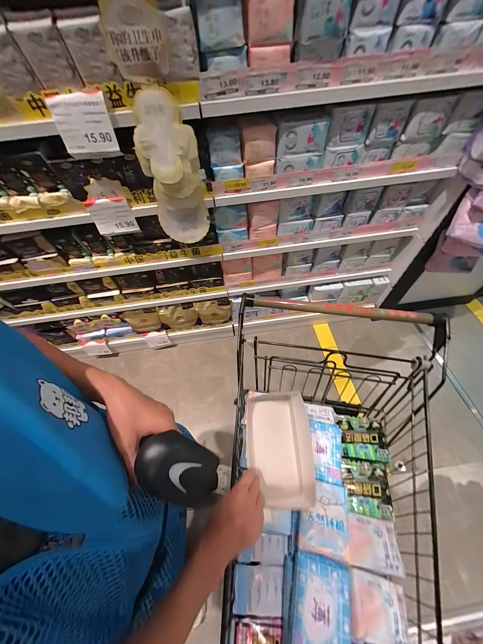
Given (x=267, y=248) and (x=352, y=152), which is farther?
(x=267, y=248)

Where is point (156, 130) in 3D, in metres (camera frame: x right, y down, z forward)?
(-0.231, -0.518, 0.620)

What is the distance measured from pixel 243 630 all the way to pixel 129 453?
0.48 m

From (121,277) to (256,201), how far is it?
738 mm

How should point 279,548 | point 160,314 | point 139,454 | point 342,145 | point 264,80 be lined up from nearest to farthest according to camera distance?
point 139,454, point 279,548, point 264,80, point 342,145, point 160,314

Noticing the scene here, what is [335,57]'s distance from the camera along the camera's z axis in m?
0.59

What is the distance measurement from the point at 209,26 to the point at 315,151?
412mm

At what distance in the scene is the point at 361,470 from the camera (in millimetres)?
550

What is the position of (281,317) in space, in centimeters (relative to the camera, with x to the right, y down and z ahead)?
(26.0, -3.3, 149.2)

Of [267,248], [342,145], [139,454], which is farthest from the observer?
[267,248]

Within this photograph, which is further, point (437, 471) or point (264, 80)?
point (437, 471)

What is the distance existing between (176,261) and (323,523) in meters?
1.02

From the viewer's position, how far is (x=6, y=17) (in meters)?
0.47

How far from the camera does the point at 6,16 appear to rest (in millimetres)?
468

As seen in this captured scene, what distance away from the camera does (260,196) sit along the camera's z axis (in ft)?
2.83

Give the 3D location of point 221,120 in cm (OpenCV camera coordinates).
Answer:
(-5.9, -58.6, 66.8)

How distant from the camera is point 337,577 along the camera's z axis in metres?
0.40

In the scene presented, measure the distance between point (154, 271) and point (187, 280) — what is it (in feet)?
0.54

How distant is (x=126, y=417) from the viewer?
0.942 feet

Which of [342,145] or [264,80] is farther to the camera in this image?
[342,145]

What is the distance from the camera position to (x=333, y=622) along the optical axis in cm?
37.2

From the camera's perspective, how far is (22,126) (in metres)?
0.62

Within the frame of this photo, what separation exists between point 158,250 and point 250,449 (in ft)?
2.86
